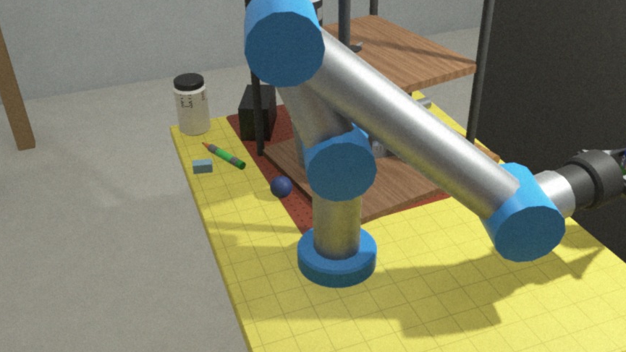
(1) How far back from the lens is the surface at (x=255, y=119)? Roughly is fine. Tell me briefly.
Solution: Its depth is about 1185 mm.
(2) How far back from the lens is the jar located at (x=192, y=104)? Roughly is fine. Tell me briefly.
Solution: Its depth is about 1258 mm.
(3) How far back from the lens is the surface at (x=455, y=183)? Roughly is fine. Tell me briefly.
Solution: Its depth is about 786 mm.
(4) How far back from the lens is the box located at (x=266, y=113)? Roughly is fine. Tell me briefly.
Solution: Its depth is about 1241 mm.
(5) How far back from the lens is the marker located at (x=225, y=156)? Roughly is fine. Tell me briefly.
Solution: Its depth is about 1207 mm.
